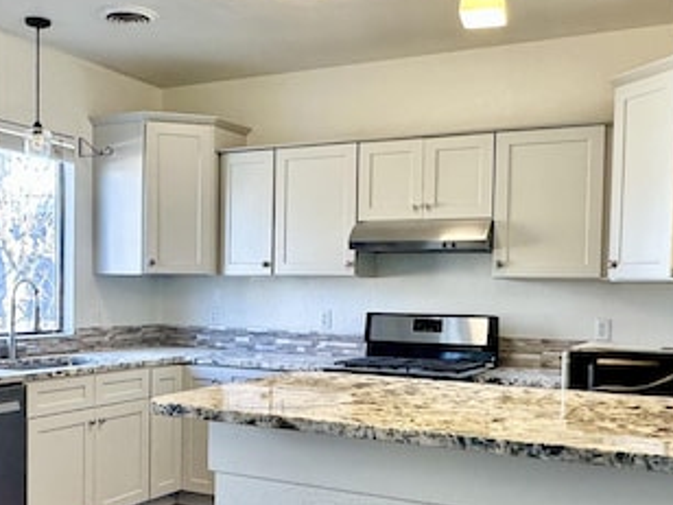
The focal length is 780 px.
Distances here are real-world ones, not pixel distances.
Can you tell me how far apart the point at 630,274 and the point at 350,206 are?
1.50m

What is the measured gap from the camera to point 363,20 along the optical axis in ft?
13.0

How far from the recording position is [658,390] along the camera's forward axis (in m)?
3.24

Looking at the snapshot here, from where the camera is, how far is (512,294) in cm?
429

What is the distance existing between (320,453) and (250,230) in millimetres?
2967

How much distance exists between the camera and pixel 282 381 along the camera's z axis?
7.03 feet

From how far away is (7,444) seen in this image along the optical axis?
10.8 feet

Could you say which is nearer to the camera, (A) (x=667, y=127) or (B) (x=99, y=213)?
(A) (x=667, y=127)

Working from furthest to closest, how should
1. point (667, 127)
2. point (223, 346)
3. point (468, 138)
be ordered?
point (223, 346) → point (468, 138) → point (667, 127)

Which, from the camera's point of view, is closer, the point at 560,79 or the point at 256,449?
the point at 256,449

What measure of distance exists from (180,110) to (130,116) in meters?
0.70

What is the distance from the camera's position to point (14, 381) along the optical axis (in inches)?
131

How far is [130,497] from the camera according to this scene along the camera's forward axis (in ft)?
13.1

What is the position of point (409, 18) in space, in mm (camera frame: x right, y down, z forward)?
(344, -1123, 3918)

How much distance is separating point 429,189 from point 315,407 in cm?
264

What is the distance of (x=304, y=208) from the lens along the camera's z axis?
14.7 ft

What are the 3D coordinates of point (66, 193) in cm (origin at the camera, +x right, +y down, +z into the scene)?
(-159, -34, 452)

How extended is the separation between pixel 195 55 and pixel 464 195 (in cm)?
172

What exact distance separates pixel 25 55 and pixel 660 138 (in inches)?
125

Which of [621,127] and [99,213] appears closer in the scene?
[621,127]

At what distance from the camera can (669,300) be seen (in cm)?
396

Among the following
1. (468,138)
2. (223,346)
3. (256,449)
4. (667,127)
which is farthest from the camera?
(223,346)

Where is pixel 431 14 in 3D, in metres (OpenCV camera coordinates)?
(0.44, -1.12, 3.85)
